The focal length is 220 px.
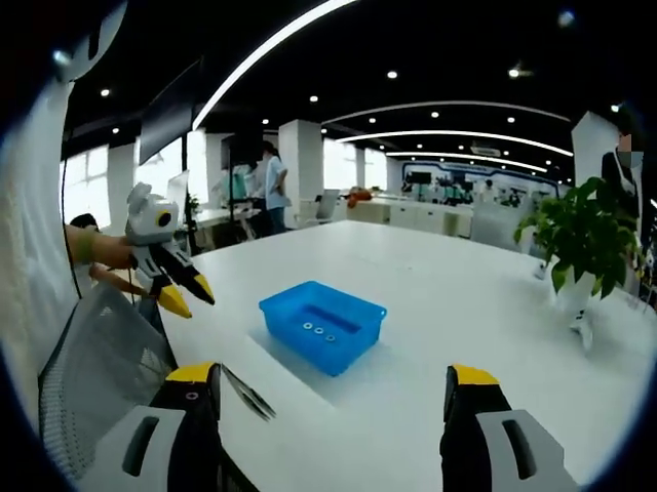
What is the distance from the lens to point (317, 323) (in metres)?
0.36

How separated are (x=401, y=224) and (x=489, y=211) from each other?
1.44 m

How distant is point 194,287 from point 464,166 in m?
5.75

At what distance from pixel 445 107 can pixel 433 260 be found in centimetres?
387.2

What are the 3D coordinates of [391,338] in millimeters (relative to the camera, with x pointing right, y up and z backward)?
(96, -122, -321)

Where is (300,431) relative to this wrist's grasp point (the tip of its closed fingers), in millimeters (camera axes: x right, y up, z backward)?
(-36, -114, -49)

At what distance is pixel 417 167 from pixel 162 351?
5.94 metres

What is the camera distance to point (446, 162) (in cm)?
451.9

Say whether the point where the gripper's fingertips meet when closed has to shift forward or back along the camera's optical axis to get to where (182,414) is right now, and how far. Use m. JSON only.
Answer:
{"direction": "back", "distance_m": 0.073}

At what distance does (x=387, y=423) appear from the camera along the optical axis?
0.18m

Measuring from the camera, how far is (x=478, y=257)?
0.68m

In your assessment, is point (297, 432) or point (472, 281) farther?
point (472, 281)

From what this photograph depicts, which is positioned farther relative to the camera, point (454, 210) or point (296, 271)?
point (454, 210)

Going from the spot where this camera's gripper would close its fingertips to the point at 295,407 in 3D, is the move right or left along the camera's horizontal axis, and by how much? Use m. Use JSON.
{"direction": "left", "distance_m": 0.045}

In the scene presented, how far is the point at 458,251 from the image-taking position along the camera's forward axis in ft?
2.46

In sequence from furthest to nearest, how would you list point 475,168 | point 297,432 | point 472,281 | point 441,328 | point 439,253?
point 475,168 > point 439,253 > point 472,281 > point 441,328 > point 297,432

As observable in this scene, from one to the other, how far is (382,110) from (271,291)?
4020 millimetres

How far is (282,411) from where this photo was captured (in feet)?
0.65

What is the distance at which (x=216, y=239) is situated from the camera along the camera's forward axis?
2560mm

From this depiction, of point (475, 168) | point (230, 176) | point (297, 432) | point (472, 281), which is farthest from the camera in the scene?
point (475, 168)

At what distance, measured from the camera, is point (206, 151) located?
341.1cm

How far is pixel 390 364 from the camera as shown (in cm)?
26.8

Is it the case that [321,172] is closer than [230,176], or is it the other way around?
[230,176]

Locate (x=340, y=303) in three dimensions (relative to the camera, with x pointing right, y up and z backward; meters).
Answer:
(0.015, -0.070, -0.359)

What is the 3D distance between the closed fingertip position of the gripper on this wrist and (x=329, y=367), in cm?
14.0

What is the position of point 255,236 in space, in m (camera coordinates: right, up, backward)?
(-0.864, 0.297, -2.351)

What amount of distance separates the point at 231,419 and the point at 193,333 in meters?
0.20
